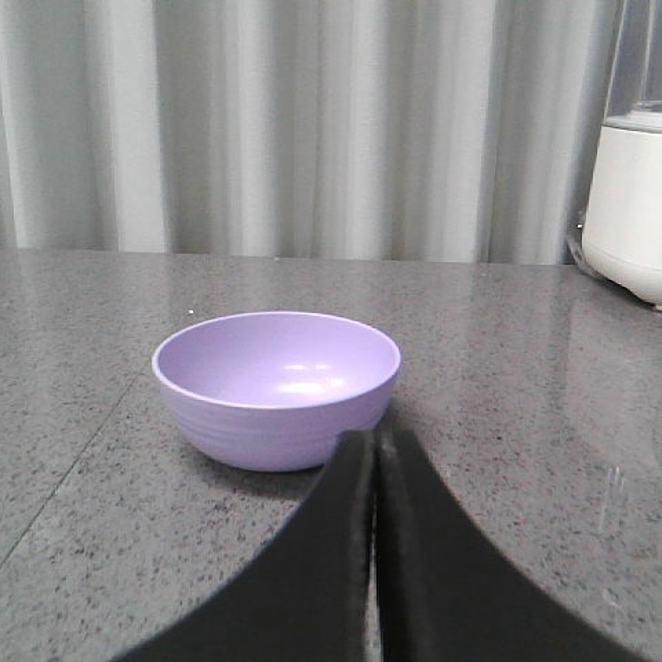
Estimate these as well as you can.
Query: How far should the hand move laterally to line up with the bowl? Answer in centimetres. Use signs: + is right.
Result: -7
Query: distance from camera to the bowl? Answer in centimetres.
Result: 42
